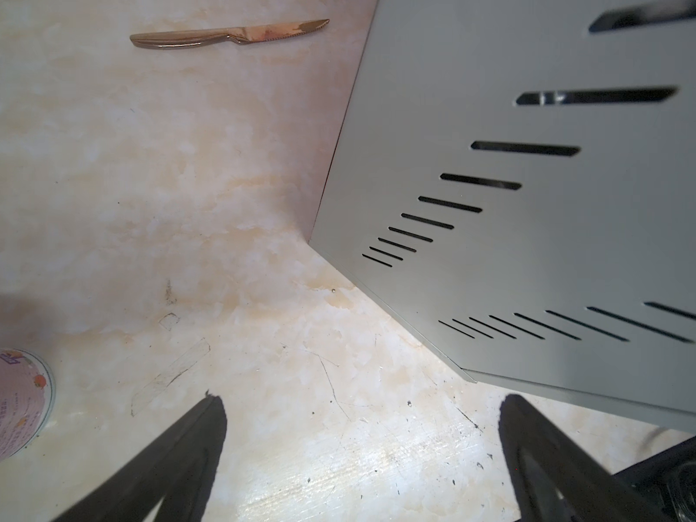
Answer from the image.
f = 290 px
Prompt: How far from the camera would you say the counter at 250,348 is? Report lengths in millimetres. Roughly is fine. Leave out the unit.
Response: 265

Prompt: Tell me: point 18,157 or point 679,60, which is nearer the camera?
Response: point 679,60

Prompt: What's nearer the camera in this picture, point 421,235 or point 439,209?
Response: point 439,209

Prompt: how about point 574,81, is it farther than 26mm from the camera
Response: yes

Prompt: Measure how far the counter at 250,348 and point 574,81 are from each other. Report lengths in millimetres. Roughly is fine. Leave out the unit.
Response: 268

